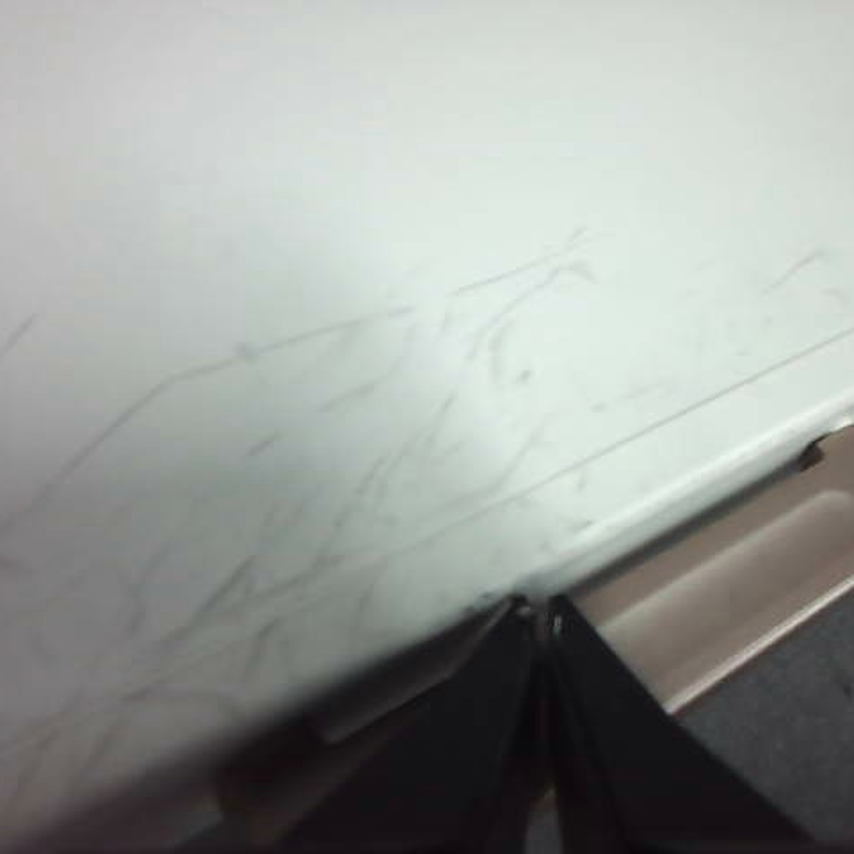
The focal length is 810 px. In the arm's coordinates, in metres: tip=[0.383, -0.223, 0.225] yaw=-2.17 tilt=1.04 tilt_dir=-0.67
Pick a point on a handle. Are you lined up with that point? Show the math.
Handle: pixel (760, 570)
Going straight down, the gripper lands at: (543, 591)
Error right in the image ~ 0.040 m
Error up in the image ~ 0.010 m
Image right, in the arm's axes = (cos(yaw), sin(yaw)) = (cos(-2.17), sin(-2.17)) = (-0.564, -0.826)
Image up, in the arm's axes = (-sin(yaw), cos(yaw)) = (0.826, -0.564)
Move = error right * image right + error up * image up = 0.040 * (-0.564, -0.826) + 0.010 * (0.826, -0.564) = (-0.014, -0.039) m
New position = tip + move = (0.383, -0.223) + (-0.014, -0.039) = (0.369, -0.262) m
Distance to move = sqrt((-0.014)**2 + (-0.039)**2) = 0.041 m
Lined up (within 0.02 m)? 0.041 >= 0.02, so no
